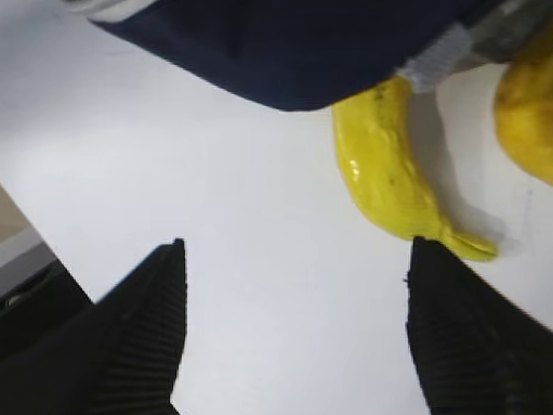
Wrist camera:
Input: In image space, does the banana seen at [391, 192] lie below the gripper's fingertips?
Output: No.
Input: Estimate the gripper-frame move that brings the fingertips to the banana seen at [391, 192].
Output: Right 1.7 in, down 1.2 in, forward 4.0 in.
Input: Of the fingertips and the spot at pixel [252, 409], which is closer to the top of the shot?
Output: The fingertips.
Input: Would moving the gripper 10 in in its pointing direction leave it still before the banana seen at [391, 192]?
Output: No.
